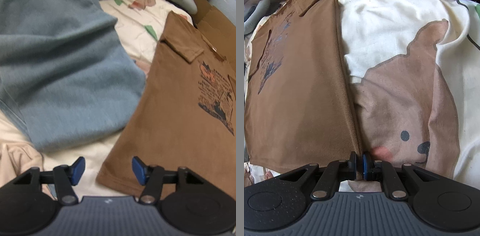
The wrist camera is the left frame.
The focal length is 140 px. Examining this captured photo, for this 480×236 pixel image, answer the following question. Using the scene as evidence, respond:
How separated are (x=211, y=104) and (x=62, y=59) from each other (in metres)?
0.37

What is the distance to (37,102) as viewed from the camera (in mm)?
181

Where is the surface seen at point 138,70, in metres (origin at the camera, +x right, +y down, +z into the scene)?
(0.036, -0.083, 0.222)

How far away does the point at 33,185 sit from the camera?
0.06m

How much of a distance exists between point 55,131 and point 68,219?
0.14m

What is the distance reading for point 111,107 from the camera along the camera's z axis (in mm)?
208

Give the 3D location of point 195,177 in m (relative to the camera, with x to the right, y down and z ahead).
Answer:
(0.056, 0.041, 0.078)

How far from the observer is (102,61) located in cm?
22.3

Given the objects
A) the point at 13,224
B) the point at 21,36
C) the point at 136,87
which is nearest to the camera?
the point at 13,224

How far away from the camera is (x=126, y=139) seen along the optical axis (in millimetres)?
200

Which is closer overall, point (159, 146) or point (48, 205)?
point (48, 205)

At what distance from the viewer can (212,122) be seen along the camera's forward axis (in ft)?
0.94

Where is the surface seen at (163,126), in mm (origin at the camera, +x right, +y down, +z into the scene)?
(82, 14, 232)

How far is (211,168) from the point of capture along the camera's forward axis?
0.807 feet

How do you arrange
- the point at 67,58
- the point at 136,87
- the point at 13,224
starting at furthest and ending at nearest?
the point at 136,87, the point at 67,58, the point at 13,224

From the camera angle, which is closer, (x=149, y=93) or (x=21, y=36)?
(x=21, y=36)

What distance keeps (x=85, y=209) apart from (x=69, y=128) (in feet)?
0.44

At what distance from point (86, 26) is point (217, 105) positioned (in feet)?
1.27

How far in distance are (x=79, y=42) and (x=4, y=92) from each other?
0.473ft

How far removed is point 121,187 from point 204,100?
0.30 metres

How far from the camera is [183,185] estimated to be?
0.217 feet

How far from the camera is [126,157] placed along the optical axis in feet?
0.65

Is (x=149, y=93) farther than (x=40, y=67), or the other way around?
(x=149, y=93)
